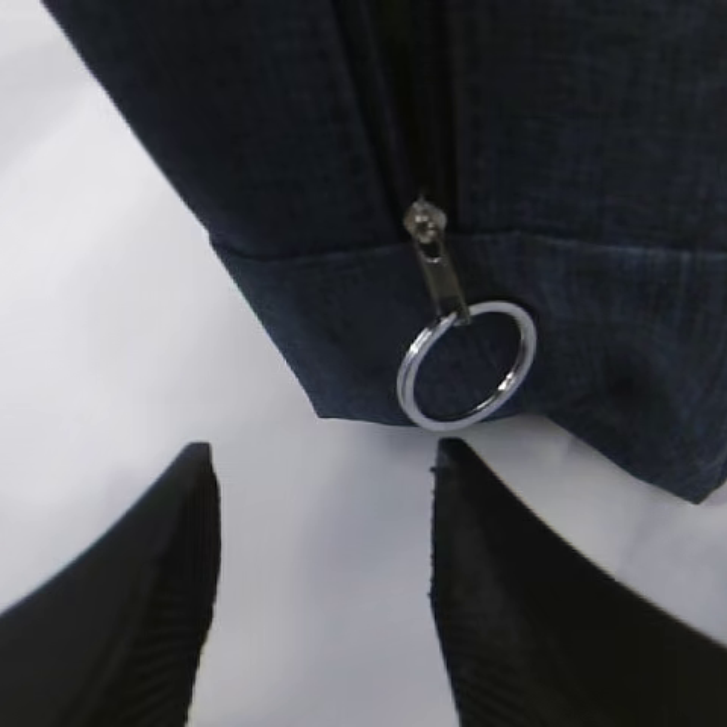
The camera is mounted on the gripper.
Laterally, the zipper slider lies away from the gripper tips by 1.8 cm to the right.
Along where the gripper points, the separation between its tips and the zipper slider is 1.6 cm.
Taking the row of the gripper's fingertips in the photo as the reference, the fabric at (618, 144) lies above it.
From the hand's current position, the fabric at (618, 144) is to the right.
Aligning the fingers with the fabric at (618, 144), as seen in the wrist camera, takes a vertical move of 5.5 cm up.
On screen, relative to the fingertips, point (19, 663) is lower.
